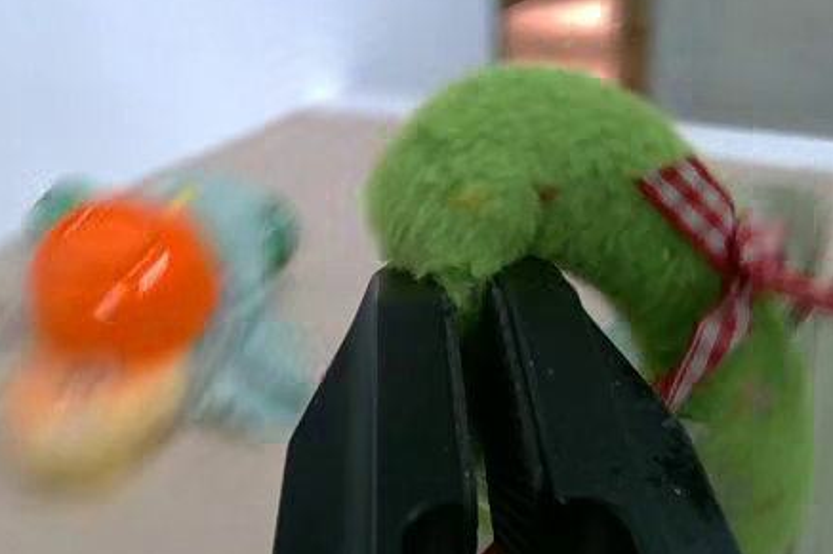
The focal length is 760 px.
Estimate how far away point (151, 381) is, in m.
0.369
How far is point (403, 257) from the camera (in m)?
0.086
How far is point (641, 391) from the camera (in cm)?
6.8
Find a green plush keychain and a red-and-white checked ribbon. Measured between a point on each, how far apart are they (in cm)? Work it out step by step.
Green plush keychain: at (542, 162), depth ≈ 9.2 cm
Red-and-white checked ribbon: at (744, 248), depth ≈ 9.6 cm
Difference in the image plane ≈ 2.9 cm
Depth difference = 9.6 - 9.2 = 0.4 cm
Straight-line distance = √(difference in the image plane² + depth difference²) = √(2.9² + 0.4²) = 2.9 cm
